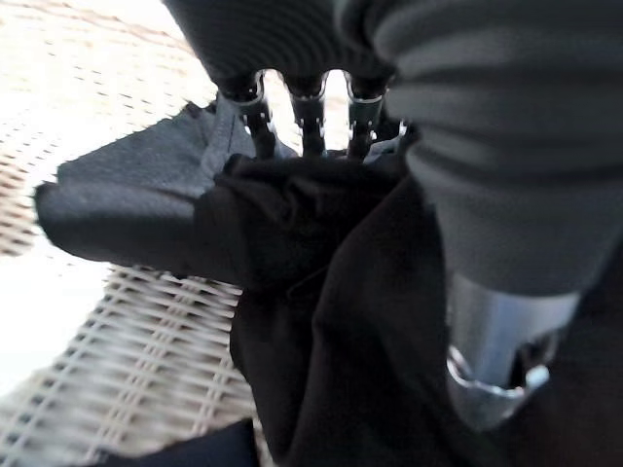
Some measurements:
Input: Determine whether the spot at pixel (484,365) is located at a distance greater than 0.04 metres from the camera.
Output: Yes.
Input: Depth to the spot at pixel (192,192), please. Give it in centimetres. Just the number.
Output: 18.5
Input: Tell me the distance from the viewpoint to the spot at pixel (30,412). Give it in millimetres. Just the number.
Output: 161
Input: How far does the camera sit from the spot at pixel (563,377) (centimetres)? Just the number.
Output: 10.8
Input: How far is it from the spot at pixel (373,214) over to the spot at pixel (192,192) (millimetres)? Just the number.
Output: 117
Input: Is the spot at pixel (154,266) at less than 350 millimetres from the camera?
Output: Yes.
